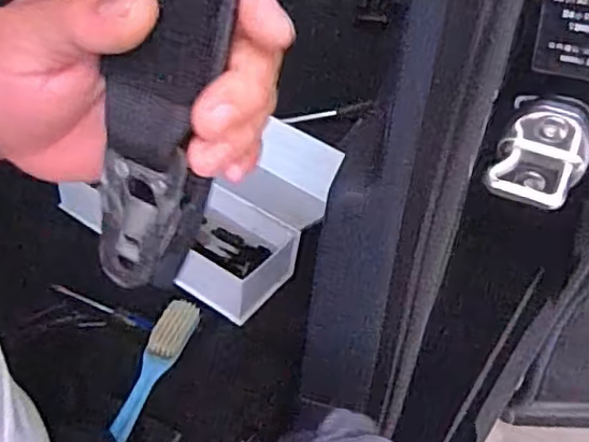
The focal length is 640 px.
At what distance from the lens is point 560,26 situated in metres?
0.283

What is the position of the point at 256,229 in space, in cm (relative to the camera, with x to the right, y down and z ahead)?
(-4.9, 1.1, 82.4)

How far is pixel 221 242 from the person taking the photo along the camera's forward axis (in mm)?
841

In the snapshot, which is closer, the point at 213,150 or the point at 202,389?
the point at 213,150

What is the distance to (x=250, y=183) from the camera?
2.953 feet

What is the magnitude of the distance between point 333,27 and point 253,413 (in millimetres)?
545

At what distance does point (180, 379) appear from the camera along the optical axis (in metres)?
0.714

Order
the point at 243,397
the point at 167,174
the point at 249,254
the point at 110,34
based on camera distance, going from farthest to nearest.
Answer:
the point at 249,254 → the point at 243,397 → the point at 167,174 → the point at 110,34

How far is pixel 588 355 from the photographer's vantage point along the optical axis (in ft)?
2.067

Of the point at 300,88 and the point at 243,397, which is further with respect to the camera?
the point at 300,88

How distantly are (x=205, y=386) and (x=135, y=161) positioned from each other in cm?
49.1

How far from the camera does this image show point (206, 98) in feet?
0.752

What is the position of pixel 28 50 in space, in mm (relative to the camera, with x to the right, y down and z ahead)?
(-97, -62, 239)

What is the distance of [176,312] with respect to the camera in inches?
30.19

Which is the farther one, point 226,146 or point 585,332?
point 585,332

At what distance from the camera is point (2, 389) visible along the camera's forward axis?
40.5 cm

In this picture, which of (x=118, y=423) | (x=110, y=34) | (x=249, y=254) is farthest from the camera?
(x=249, y=254)

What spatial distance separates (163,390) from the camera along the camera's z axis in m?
0.697

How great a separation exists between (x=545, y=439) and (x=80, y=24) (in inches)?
45.95

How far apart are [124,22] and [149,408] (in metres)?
0.537

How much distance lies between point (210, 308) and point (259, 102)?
57.4 centimetres

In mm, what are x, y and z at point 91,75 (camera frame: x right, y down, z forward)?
(-80, -57, 259)
